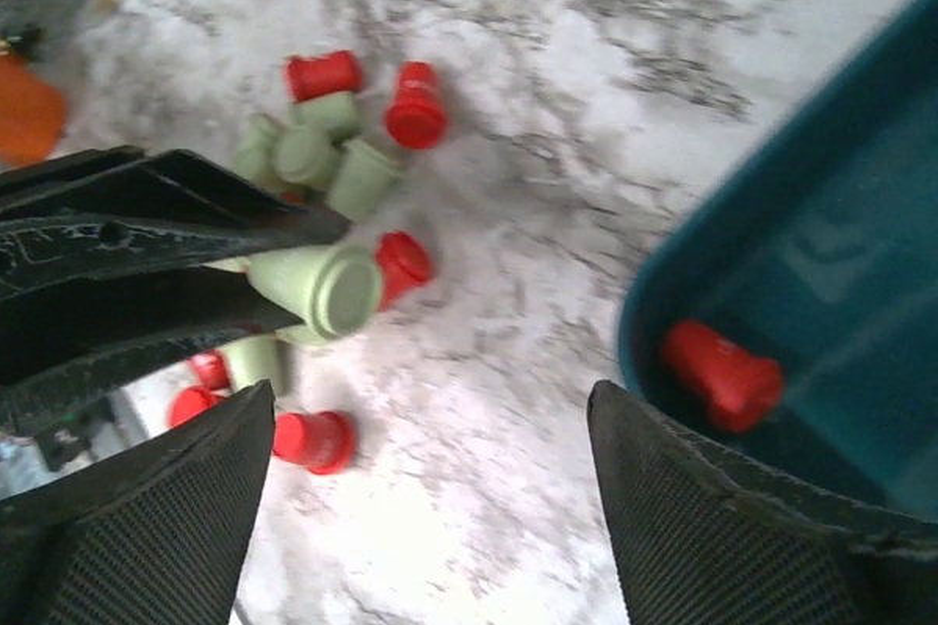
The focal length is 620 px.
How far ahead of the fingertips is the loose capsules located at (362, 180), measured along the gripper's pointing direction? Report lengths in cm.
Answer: 20.9 cm
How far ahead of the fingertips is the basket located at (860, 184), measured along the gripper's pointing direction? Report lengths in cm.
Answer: 13.5 cm
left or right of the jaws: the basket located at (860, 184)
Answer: Right
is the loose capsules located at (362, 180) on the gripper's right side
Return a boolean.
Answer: False
